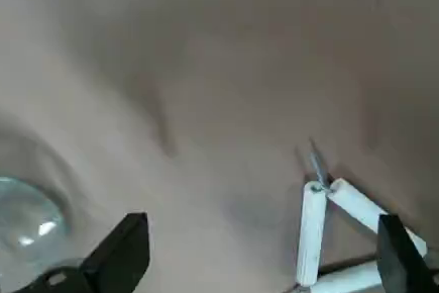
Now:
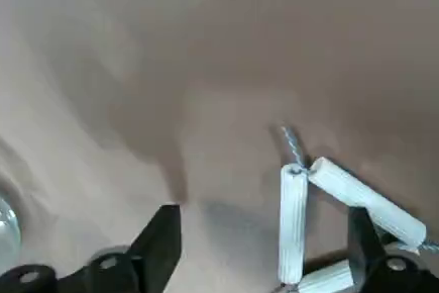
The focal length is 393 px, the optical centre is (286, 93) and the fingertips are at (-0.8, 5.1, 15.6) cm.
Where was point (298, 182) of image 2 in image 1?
[318, 198]
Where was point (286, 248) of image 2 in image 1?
[304, 254]
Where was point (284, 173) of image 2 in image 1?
[306, 189]
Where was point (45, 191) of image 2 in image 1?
[91, 198]
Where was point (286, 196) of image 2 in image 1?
[306, 210]
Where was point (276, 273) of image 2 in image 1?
[293, 275]
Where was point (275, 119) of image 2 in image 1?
[299, 142]
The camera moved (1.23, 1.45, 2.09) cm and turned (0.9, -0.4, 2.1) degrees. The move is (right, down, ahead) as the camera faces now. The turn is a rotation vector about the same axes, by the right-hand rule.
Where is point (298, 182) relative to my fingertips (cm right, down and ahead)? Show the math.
In image 1: (318, 198)
Lens distortion: small
Corrected for the turn = (318, 198) rotated by (-0.9, 0.4, -2.1) degrees = (325, 203)
Parallax in x = 325 - 298 = 27 px
Pixels from centre = 325 - 286 = 39 px
Depth = (focal length × move right - pixels from centre × move ahead) / parallax = (393 × 1.23 - 39 × 2.09) / 27 = (483.39 - 81.51) / 27 = 401.88 / 27 = 14.9 cm
Right of the camera = (x - centre x) × depth / focal length = (298 - 286) × 14.9 / 393 = 0.5 cm
Down from the camera = (y - centre y) × depth / focal length = (182 - 93) × 14.9 / 393 = 3.4 cm
Offset = (right, down, depth) - fingertips = (0.5, 3.4, 14.9) - (-0.8, 5.1, 15.6) = (1.3, -1.7, -0.7) cm
Would closing now pinch that exact spot? maybe
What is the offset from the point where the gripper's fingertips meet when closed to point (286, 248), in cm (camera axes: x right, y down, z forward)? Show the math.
In image 1: (304, 254)
Lens distortion: small
Corrected for the turn = (304, 254) rotated by (-0.9, 0.4, -2.1) degrees = (313, 260)
Parallax in x = 313 - 286 = 27 px
Pixels from centre = 313 - 286 = 27 px
Depth = (focal length × move right - pixels from centre × move ahead) / parallax = (393 × 1.23 - 27 × 2.09) / 27 = (483.39 - 56.43) / 27 = 426.96 / 27 = 15.8 cm
Right of the camera = (x - centre x) × depth / focal length = (286 - 286) × 15.8 / 393 = 0.0 cm
Down from the camera = (y - centre y) × depth / focal length = (248 - 93) × 15.8 / 393 = 6.2 cm
Offset = (right, down, depth) - fingertips = (0.0, 6.2, 15.8) - (-0.8, 5.1, 15.6) = (0.8, 1.1, 0.2) cm
Would closing now pinch that exact spot? maybe
